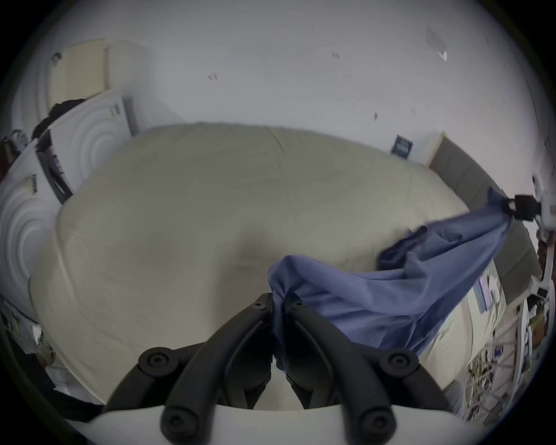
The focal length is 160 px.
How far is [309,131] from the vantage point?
88.7 centimetres

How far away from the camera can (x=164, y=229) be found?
1.101 ft

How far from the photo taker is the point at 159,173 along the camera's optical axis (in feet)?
1.611

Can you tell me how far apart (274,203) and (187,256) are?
0.249m

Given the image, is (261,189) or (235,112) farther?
(235,112)

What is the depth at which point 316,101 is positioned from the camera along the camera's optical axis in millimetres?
755

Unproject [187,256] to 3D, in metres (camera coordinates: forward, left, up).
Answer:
(0.300, 0.186, -0.069)

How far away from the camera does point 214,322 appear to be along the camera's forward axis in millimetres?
228

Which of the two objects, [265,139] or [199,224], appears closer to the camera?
[199,224]

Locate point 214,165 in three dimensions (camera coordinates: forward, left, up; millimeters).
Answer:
(545, 230, 209)

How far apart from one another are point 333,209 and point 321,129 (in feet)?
2.294

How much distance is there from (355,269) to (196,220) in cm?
38.1

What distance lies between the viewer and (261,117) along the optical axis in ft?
2.767

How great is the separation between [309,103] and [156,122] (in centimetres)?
104.2

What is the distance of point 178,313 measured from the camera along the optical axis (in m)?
0.226

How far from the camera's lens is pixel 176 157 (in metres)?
0.583

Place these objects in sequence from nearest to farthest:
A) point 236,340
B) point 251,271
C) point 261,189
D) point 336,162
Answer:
point 236,340
point 251,271
point 261,189
point 336,162

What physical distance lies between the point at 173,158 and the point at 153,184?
194 millimetres

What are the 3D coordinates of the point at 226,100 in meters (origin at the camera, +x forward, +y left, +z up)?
(0.759, 0.302, 0.718)

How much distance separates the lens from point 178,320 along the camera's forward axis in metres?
0.219

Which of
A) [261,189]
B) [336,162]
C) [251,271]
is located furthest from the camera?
[336,162]

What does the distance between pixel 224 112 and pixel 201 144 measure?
0.319 meters

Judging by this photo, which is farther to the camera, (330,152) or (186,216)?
(330,152)
